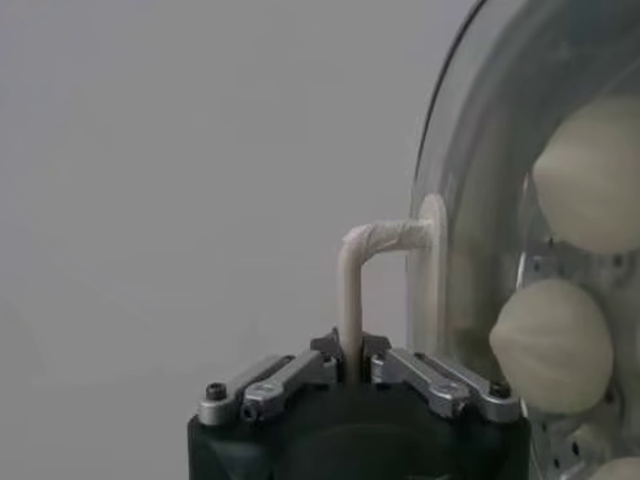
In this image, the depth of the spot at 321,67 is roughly 0.54 m.
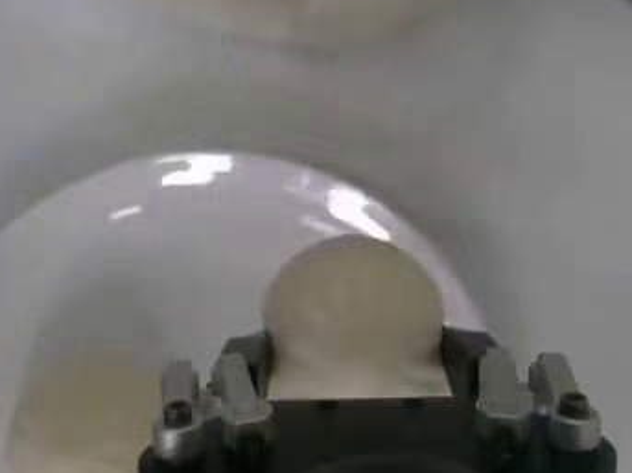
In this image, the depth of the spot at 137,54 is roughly 0.35 m.
